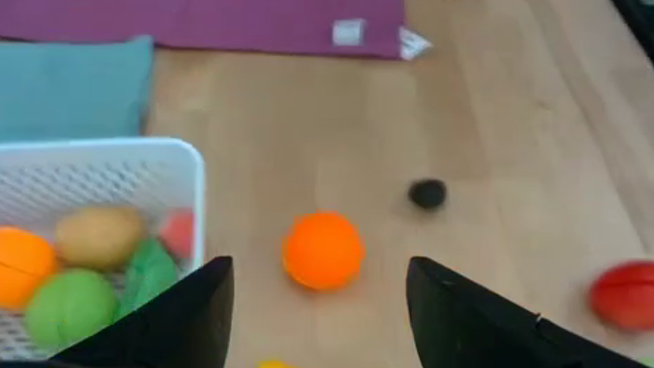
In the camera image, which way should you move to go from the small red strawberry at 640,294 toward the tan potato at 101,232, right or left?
left
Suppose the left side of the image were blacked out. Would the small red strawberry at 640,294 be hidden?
no
